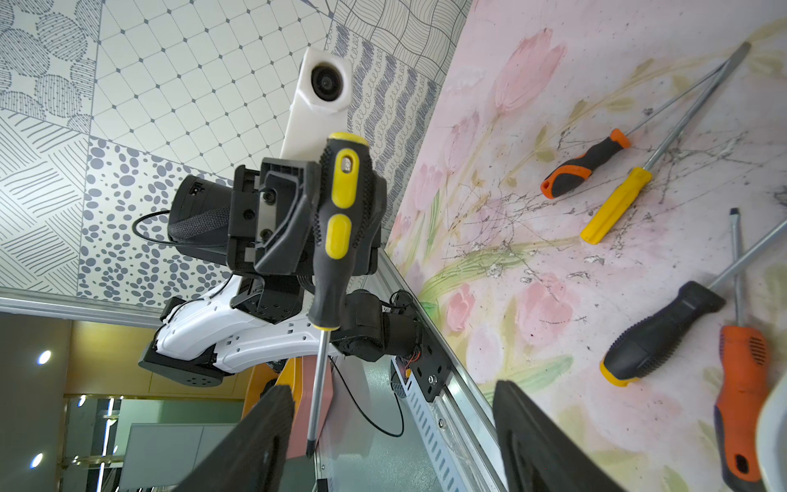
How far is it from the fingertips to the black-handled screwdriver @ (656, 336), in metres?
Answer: approximately 0.209 metres
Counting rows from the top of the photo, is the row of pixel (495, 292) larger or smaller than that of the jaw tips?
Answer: smaller
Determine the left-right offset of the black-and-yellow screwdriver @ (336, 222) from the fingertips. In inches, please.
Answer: left: 0.9 inches
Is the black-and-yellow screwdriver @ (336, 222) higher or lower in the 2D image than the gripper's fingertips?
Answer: higher
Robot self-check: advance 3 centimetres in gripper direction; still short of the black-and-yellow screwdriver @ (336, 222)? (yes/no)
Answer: yes
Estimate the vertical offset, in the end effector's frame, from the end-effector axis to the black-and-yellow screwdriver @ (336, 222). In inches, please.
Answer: up: 1.6 inches
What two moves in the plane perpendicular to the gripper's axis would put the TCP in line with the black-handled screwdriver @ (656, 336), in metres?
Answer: right: 0.184 metres and down: 0.053 metres
